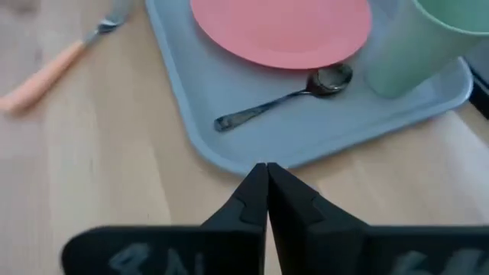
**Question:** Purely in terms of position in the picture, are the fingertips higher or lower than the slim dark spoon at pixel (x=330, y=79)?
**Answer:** Lower

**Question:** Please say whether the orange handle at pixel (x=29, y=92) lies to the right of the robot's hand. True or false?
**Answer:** False

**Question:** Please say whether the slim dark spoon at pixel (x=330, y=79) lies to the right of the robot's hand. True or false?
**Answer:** True

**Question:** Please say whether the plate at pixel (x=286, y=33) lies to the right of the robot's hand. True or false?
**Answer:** True

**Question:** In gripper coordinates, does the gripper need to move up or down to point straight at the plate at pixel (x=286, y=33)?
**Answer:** Up

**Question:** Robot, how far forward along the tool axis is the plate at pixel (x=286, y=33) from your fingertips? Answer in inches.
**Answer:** Approximately 10.9 in

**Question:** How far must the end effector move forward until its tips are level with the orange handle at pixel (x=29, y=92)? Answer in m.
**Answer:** Approximately 0.167 m

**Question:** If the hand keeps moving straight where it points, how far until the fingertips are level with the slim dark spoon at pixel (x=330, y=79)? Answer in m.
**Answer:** Approximately 0.209 m

